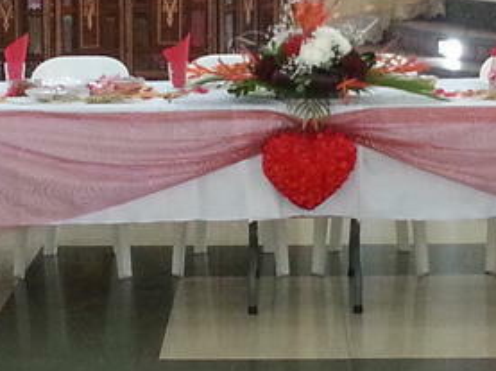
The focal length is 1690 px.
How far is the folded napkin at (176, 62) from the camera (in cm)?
611.7
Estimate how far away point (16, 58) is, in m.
6.246
